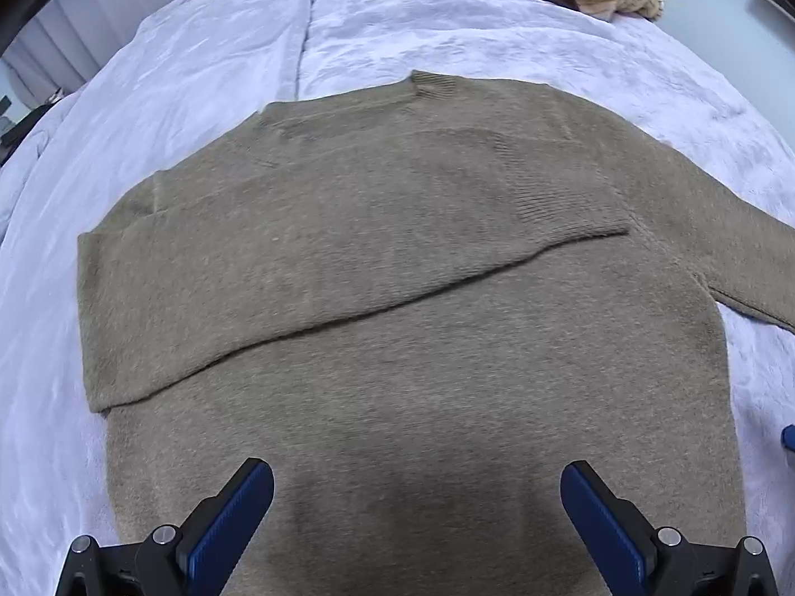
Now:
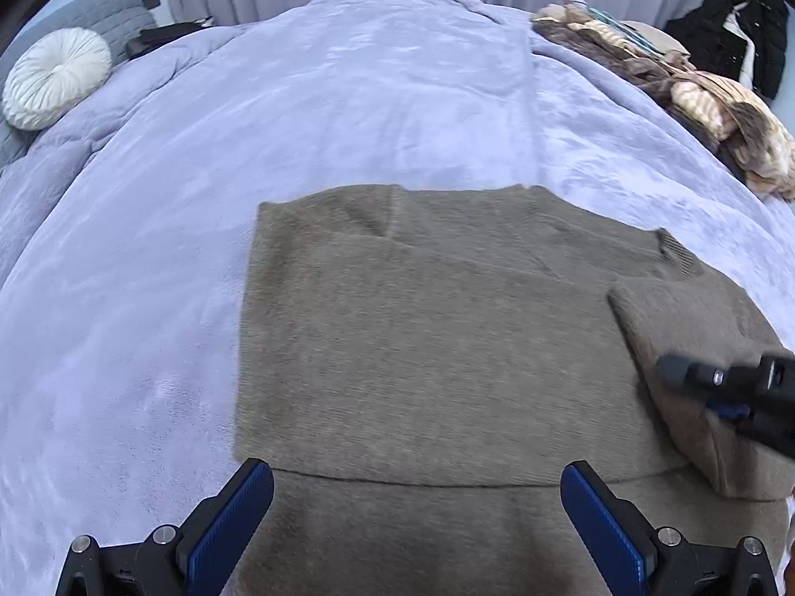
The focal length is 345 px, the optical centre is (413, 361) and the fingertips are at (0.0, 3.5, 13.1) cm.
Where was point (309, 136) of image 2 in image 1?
[109, 168]
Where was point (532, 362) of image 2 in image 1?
[252, 245]
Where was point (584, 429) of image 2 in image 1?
[294, 278]
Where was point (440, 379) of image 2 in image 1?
[190, 293]
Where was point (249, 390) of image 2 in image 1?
[86, 361]
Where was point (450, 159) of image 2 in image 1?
[207, 123]
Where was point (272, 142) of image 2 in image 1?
[88, 186]
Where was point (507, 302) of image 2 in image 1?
[238, 209]
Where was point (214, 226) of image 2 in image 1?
[62, 267]
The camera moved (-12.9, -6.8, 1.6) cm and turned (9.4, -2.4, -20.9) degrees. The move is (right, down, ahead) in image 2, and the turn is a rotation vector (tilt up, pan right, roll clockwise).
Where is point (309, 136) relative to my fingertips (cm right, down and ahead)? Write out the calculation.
Match in image 1: (109, 168)
Lens distortion: too large to triangulate
Depth: about 23.7 cm
Right of the camera: about -8.9 cm
Down from the camera: about -19.1 cm
Offset = (right, down, depth) - fingertips = (-8.9, -19.1, 23.7) - (0.0, 3.5, 13.1) = (-8.9, -22.6, 10.6) cm
Between the fingers? no
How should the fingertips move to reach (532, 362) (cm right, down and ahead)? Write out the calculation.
Match in image 1: (252, 245)
Lens distortion: too large to triangulate
Depth: about 18.5 cm
Right of the camera: about 6.6 cm
Down from the camera: about 0.1 cm
Offset = (right, down, depth) - fingertips = (6.6, 0.1, 18.5) - (0.0, 3.5, 13.1) = (6.6, -3.4, 5.4) cm
Between the fingers? no
